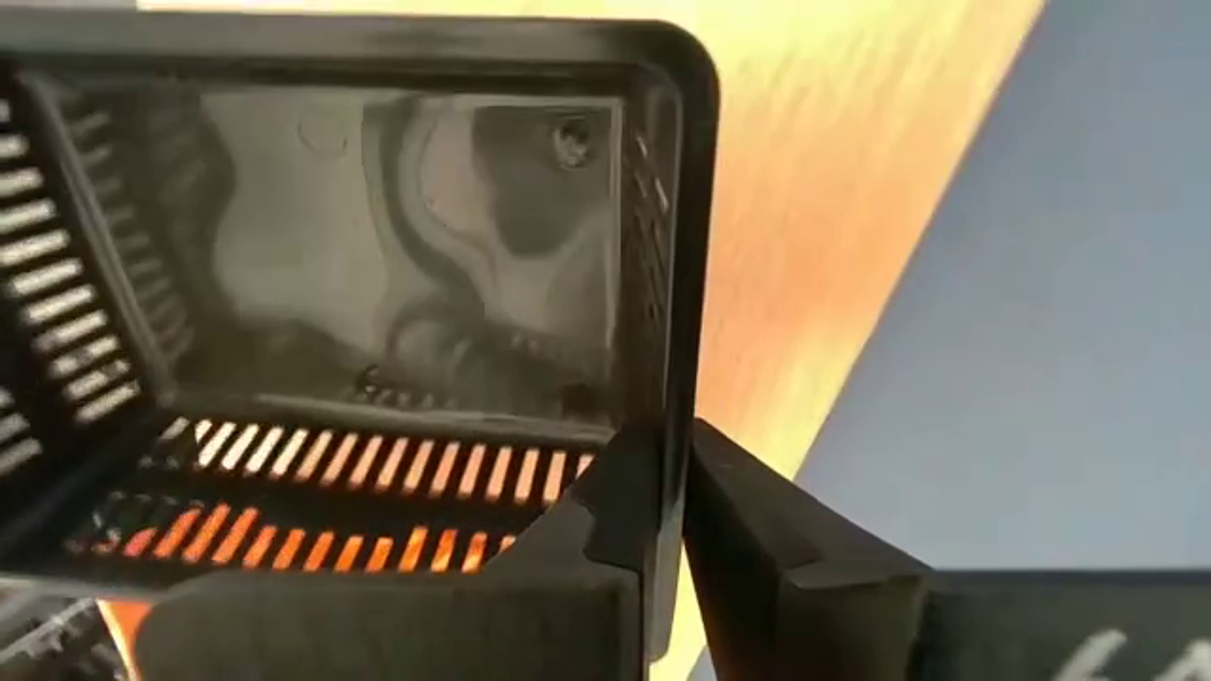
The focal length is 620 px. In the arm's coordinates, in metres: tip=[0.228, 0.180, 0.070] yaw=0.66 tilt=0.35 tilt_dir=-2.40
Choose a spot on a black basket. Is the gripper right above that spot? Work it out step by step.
Black basket: pixel (419, 246)
Where the gripper would land: (713, 367)
Offset right in the picture ≈ -0.068 m
Offset up in the picture ≈ 0.027 m
Picture right, in the arm's axes = (cos(yaw), sin(yaw)) = (cos(0.66), sin(0.66)) = (0.790, 0.613)
Picture up, in the arm's axes = (-sin(yaw), cos(yaw)) = (-0.613, 0.790)
Move = offset right · picture right + offset up · picture up = -0.068 · (0.790, 0.613) + 0.027 · (-0.613, 0.790) = (-0.070, -0.020) m
New position = tip + move = (0.228, 0.180) + (-0.070, -0.020) = (0.158, 0.160) m
Distance to move = √((-0.070)² + (-0.020)²) = 0.073 m
Lined up (within 0.02 m)? 0.073 ≥ 0.02, so no
